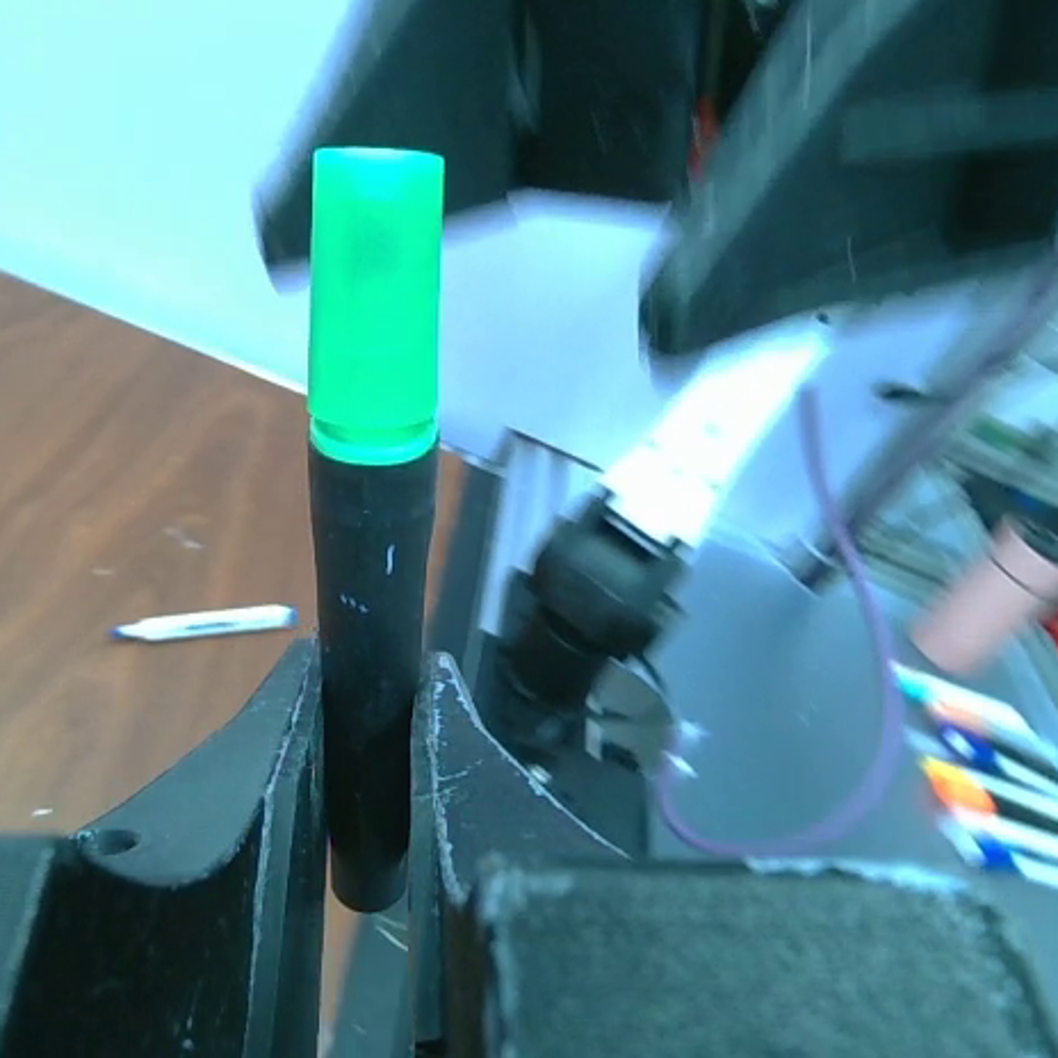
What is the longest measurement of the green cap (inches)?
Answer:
1.4
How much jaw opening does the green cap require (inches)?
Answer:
0.6
